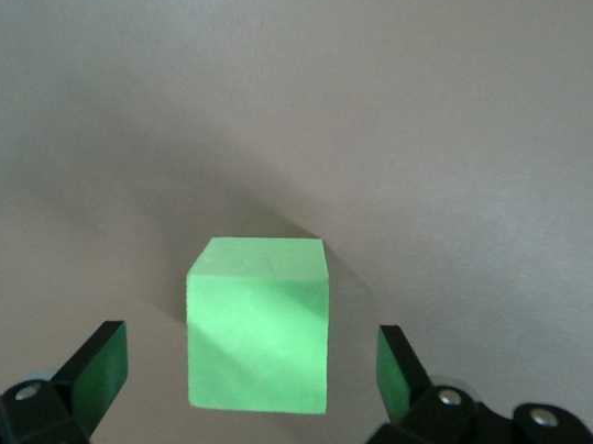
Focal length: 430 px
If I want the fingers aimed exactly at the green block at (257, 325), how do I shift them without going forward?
Aiming the tool tip at the green block at (257, 325) without moving forward requires 2mm right and 5mm up.
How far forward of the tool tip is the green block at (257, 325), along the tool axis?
For the fingertips to be even with the green block at (257, 325), the arm must advance 6mm.
